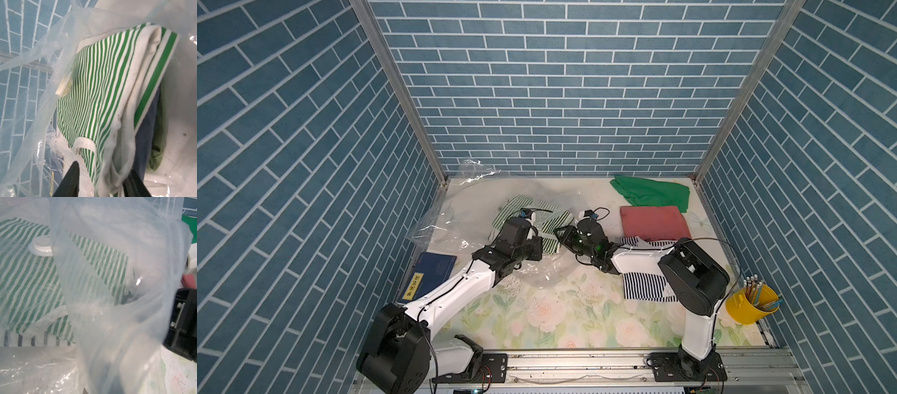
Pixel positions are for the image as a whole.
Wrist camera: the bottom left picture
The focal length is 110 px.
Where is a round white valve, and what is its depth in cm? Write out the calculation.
Position in the image: (41, 245)
Opposite edges: (28, 245), (51, 245)
Apparent size = 51 - 28 = 23 px
Real size ~ 4.6 cm
Distance = focal length * real size / apparent size = 110 * 4.6 / 23 = 22.0 cm
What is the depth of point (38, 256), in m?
0.23
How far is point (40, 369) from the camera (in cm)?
17.9
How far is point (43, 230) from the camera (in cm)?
25.0
